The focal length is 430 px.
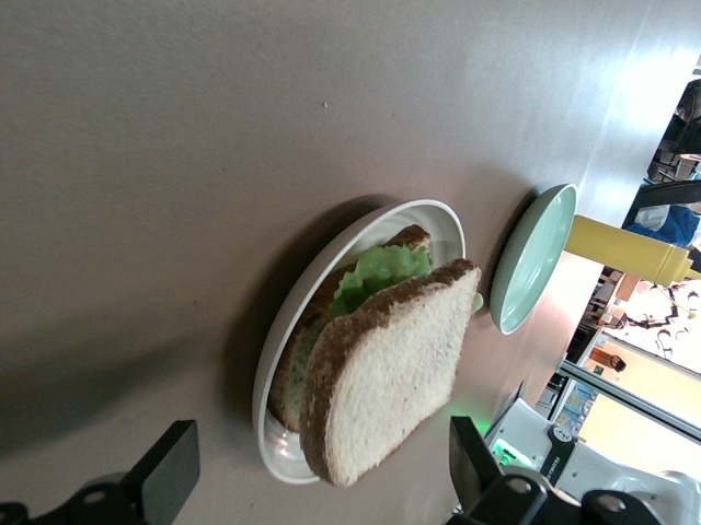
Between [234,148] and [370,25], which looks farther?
[370,25]

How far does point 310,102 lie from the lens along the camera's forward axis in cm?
18.8

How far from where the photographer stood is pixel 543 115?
41.1 centimetres

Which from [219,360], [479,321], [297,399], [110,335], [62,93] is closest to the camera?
[62,93]

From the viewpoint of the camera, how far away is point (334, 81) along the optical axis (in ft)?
0.636

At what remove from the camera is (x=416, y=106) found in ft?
0.816

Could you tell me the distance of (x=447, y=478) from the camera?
2.492 ft

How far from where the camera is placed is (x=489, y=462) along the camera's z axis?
11.7 centimetres

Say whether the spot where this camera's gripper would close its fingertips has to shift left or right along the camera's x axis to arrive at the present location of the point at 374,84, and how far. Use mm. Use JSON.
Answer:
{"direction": "right", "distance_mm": 20}

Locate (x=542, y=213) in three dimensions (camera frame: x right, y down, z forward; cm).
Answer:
(19.8, -5.6, 44.3)

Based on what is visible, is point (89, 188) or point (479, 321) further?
point (479, 321)

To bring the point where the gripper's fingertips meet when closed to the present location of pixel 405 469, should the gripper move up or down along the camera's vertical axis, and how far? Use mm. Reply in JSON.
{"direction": "down", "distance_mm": 192}

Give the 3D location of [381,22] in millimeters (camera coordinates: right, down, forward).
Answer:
(13, -117, 201)

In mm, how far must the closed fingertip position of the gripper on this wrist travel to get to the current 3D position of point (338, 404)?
30

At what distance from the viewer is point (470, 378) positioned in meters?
0.595

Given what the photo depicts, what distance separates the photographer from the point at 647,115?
88.1cm

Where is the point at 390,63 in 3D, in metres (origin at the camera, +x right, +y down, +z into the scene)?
(0.019, -0.105, 0.217)

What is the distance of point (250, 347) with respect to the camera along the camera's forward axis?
0.222 meters

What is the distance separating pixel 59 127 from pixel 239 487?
9.01 inches

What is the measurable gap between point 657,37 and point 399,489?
77.7cm

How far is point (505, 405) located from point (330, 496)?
0.660 m

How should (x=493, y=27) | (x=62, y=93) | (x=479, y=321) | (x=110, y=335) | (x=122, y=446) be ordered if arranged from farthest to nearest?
1. (x=479, y=321)
2. (x=493, y=27)
3. (x=122, y=446)
4. (x=110, y=335)
5. (x=62, y=93)

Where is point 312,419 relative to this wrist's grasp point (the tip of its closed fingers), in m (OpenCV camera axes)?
(-0.009, 0.008, 0.031)

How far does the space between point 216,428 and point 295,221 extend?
0.119 metres

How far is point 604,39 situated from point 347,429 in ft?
1.643

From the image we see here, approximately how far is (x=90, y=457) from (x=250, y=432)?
93mm
